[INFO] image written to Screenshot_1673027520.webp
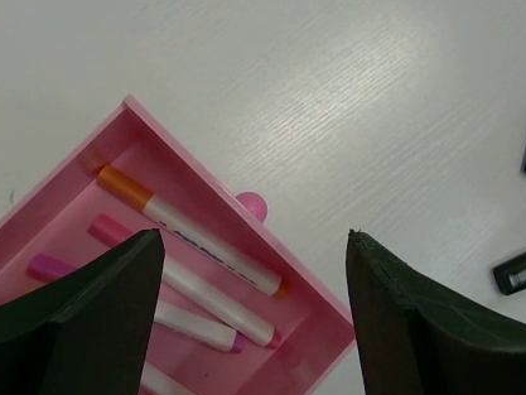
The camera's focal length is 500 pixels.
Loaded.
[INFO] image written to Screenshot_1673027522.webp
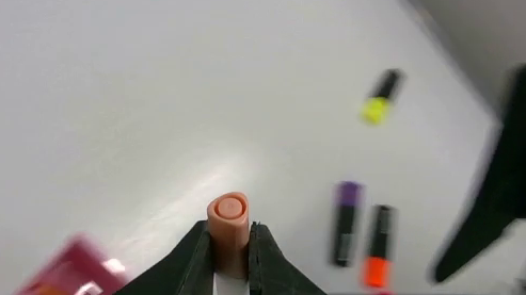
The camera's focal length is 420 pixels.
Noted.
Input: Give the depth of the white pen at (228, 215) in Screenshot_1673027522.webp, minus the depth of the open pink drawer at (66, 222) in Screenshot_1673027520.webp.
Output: -15 centimetres
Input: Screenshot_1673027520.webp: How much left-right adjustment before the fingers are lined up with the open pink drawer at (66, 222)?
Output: left: 10 centimetres
